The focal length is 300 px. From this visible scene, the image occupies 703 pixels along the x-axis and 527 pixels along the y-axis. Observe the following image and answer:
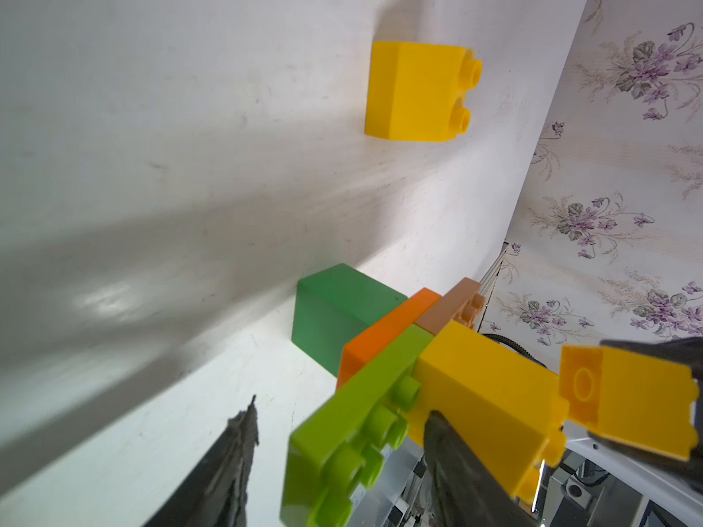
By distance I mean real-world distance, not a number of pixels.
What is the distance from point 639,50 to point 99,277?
0.69 metres

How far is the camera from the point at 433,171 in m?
0.20

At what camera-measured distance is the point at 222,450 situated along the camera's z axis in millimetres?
75

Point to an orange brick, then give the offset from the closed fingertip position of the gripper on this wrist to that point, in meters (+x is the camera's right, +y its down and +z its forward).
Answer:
(385, 337), offset (0.015, -0.024, 0.013)

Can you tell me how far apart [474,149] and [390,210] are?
0.13 metres

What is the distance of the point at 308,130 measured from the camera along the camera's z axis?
0.10 meters

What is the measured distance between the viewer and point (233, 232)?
92 mm

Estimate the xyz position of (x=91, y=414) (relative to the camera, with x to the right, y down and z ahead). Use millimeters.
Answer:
(-71, 38, 78)

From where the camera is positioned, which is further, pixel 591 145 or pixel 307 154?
pixel 591 145

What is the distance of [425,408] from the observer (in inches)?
3.79

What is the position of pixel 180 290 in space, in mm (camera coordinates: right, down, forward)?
(-50, 8, 85)

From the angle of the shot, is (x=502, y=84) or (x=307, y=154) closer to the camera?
(x=307, y=154)

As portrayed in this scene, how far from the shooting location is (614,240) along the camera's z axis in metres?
0.56

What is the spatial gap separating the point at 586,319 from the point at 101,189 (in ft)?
2.65

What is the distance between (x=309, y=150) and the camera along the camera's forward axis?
10.4cm

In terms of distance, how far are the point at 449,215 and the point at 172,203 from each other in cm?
23.3

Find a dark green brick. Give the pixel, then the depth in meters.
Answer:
(335, 310), 0.123 meters

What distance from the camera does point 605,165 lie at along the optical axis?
52.9 cm

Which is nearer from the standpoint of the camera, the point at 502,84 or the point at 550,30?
the point at 502,84
